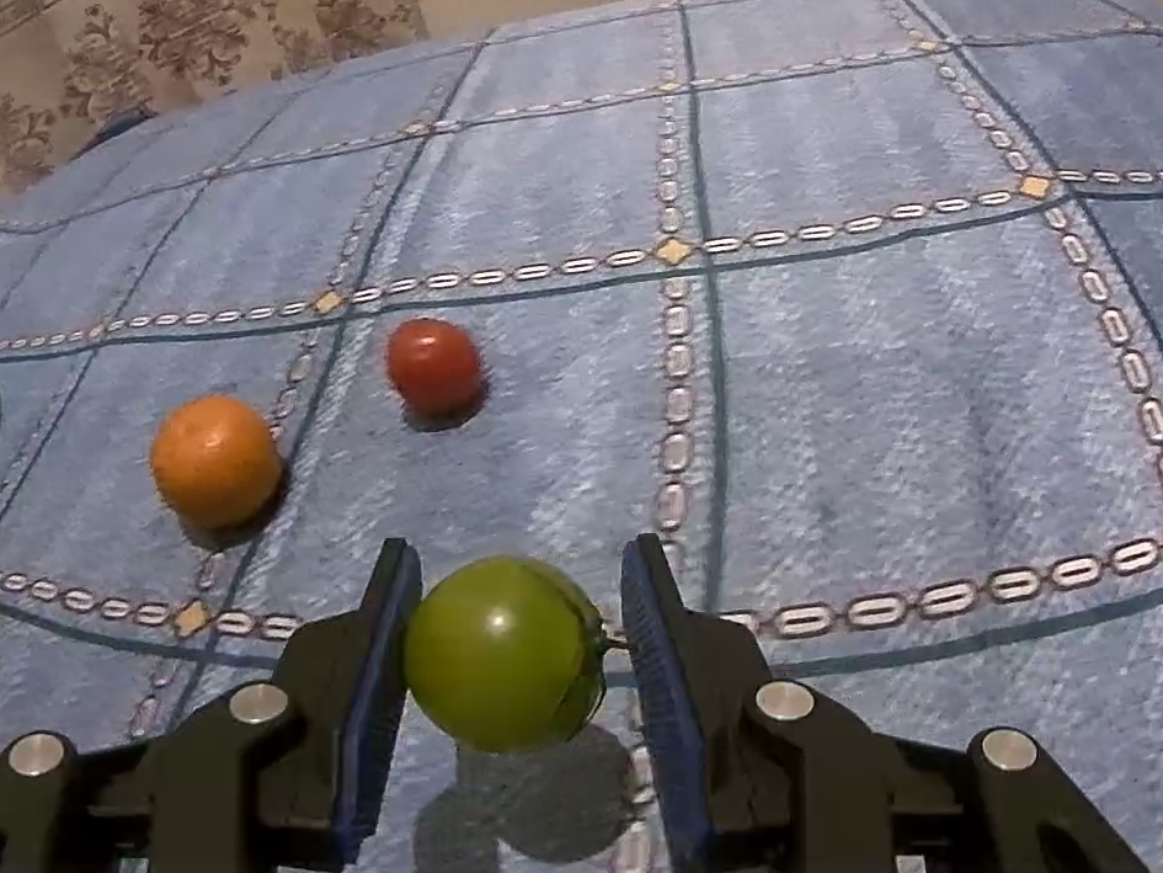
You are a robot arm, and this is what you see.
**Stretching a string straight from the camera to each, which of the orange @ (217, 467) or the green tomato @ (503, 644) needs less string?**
The green tomato

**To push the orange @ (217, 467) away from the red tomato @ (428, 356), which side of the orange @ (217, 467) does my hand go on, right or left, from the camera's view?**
Right

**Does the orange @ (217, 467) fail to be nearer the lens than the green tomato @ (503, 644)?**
Yes

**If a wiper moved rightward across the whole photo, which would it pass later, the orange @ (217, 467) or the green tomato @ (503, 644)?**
The green tomato

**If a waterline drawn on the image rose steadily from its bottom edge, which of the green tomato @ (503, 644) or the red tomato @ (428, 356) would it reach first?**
The green tomato

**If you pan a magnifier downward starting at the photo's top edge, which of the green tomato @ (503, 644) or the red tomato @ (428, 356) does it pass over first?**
The red tomato

